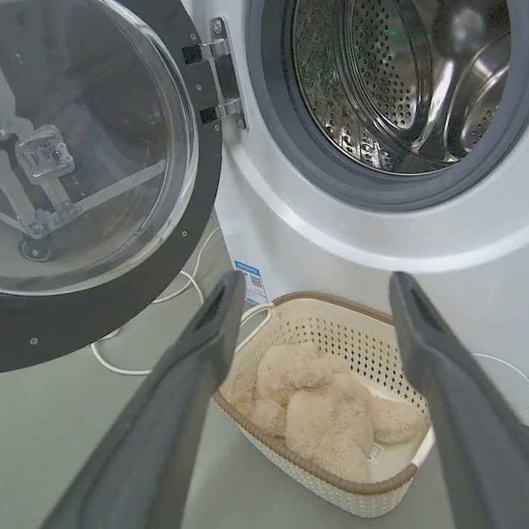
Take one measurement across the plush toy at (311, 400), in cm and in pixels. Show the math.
Physical span: about 19.7 cm
Endpoints: (258, 364), (373, 442)
Apparent span = sqrt((373 - 258)^2 + (442 - 364)^2) = 139 px
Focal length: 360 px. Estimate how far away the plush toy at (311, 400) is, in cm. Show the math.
Depth = focal length * physical span / apparent span = 360 * 19.7 / 139 = 51.0 cm
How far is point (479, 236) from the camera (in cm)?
40.2
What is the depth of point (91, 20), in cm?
37.3
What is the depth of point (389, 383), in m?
0.582
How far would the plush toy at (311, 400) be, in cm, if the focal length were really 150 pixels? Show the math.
Depth = focal length * physical span / apparent span = 150 * 19.7 / 139 = 21.3 cm
